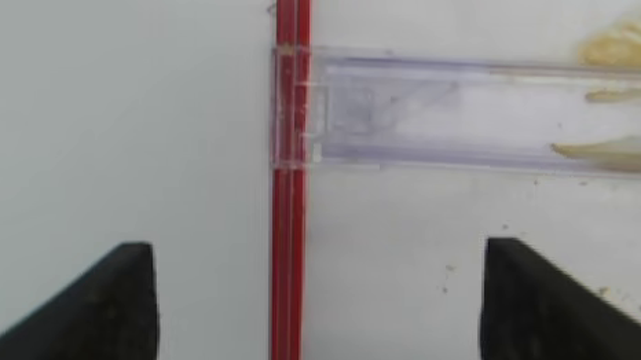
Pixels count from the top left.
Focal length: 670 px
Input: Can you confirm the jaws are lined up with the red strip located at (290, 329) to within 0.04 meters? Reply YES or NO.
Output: NO.
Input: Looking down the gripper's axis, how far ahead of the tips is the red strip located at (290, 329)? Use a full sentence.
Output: Only counting the approach direction, the red strip located at (290, 329) is forward of the fingertip plane by 0.096 meters.
